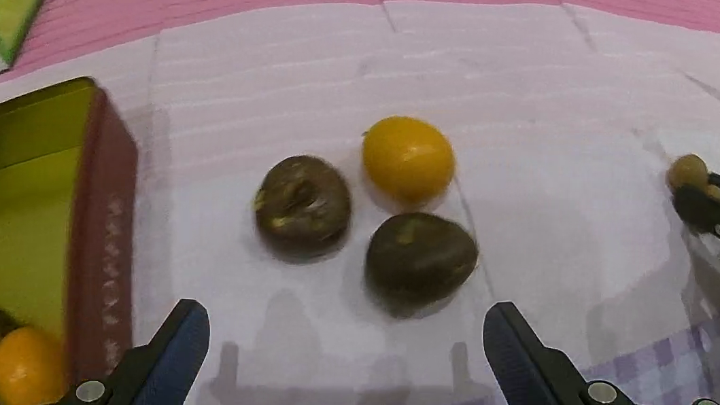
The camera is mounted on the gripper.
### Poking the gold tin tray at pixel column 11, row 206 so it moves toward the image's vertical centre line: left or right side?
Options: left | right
left

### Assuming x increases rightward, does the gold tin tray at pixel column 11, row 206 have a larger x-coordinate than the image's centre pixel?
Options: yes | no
no

